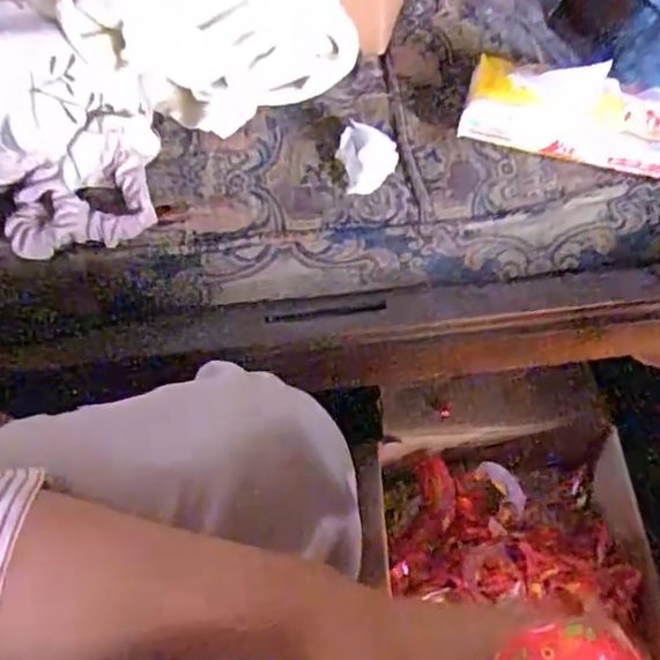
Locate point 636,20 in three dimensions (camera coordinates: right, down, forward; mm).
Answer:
(292, -296, 635)

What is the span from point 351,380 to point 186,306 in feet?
0.510

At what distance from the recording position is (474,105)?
57.2 cm

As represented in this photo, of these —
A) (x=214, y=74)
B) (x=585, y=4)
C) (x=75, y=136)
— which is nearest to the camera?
(x=75, y=136)

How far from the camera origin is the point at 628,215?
1.816ft

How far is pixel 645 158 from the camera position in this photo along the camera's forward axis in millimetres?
551

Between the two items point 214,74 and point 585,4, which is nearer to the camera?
point 214,74

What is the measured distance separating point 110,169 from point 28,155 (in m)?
0.062

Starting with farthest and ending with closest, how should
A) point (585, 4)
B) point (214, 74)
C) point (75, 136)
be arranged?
point (585, 4), point (214, 74), point (75, 136)

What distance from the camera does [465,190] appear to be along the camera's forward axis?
0.558m

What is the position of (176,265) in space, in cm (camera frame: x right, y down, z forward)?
(-11.6, -5.1, 53.8)

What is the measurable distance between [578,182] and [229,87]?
296 mm

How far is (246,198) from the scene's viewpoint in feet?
1.814

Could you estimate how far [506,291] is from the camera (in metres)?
0.574

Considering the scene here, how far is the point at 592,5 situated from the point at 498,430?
1.440 ft

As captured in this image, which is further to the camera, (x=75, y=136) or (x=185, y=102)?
(x=185, y=102)

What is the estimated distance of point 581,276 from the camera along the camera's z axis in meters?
0.570

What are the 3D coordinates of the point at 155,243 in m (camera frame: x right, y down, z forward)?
(-0.130, -0.067, 0.531)

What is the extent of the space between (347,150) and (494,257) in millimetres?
149

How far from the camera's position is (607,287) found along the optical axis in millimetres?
575

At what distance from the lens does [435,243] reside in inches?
21.45

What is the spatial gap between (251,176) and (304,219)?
0.060 m
